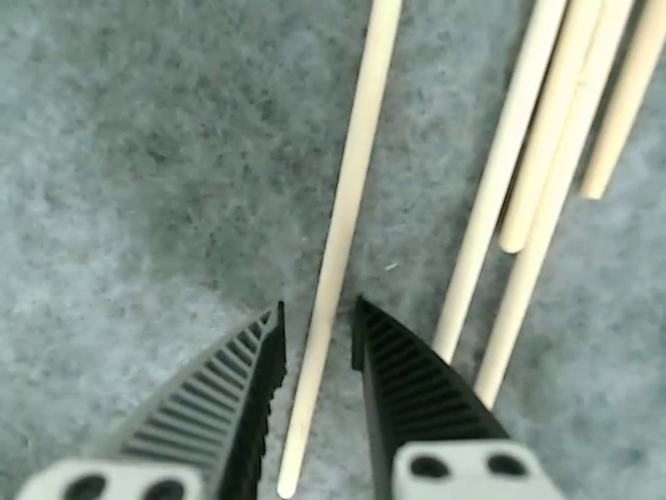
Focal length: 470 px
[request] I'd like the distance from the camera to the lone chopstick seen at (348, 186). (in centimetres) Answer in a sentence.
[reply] The lone chopstick seen at (348, 186) has a depth from the camera of 10.9 cm.
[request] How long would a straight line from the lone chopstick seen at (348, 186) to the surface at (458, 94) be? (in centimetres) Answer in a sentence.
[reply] In the real scene, the lone chopstick seen at (348, 186) and the surface at (458, 94) are separated by 3.1 cm, point to point.
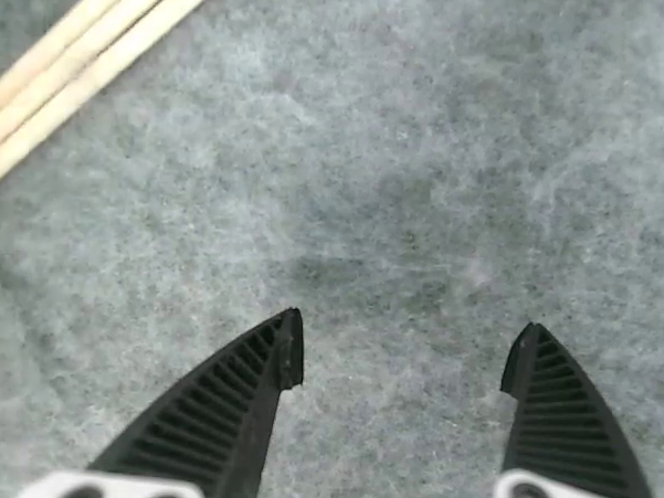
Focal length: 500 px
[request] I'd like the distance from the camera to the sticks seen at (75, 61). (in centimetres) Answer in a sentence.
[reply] The sticks seen at (75, 61) have a depth from the camera of 12.9 cm.
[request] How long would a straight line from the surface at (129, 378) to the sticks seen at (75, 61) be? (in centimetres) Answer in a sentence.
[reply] In the real scene, the surface at (129, 378) and the sticks seen at (75, 61) are separated by 8.5 cm, point to point.
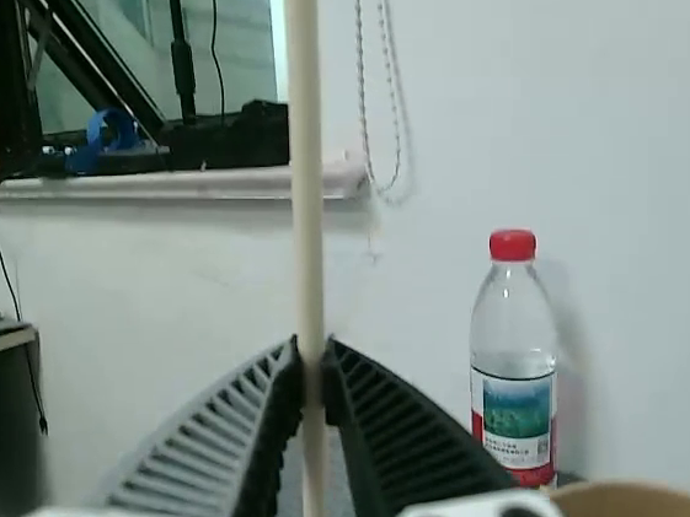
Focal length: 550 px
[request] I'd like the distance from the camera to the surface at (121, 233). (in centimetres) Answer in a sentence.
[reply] The surface at (121, 233) has a depth from the camera of 77.5 cm.
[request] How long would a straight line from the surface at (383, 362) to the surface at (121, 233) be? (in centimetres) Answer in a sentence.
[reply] In the real scene, the surface at (383, 362) and the surface at (121, 233) are separated by 43.1 cm, point to point.
